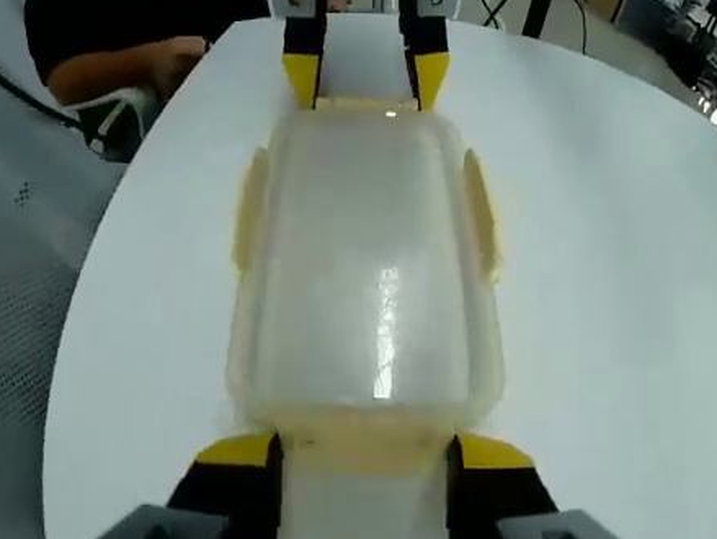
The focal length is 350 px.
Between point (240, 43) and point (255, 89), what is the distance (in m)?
0.102

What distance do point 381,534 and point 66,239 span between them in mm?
237

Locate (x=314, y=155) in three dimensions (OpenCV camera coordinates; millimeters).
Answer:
(-22, -57, 165)

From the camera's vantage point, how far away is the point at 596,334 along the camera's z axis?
0.456 ft

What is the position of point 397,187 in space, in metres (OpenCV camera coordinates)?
(0.018, -0.039, 0.157)

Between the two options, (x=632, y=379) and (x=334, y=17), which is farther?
(x=334, y=17)

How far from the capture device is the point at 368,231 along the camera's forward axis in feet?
0.482

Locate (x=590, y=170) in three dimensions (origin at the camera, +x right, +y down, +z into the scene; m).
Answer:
(0.160, -0.068, 0.190)

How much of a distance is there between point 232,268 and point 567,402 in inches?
6.54

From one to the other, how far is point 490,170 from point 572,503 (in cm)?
18.1

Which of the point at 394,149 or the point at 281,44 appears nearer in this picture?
the point at 394,149

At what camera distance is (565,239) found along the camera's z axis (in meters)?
0.164

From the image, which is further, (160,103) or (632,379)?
(160,103)

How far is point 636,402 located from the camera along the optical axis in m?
0.121

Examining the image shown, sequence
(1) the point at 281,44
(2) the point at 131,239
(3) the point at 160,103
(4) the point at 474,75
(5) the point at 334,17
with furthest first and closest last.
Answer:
(3) the point at 160,103 → (5) the point at 334,17 → (1) the point at 281,44 → (4) the point at 474,75 → (2) the point at 131,239

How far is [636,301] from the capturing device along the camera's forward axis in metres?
0.147

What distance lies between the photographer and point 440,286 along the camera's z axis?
5.36 inches

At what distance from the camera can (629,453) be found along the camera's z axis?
0.110m

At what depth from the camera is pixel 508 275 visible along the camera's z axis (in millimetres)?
152

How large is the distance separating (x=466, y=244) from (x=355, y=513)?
121 mm

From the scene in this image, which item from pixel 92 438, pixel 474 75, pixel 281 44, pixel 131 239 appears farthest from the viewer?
pixel 281 44

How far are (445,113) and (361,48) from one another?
0.112 m

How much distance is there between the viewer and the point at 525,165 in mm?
188
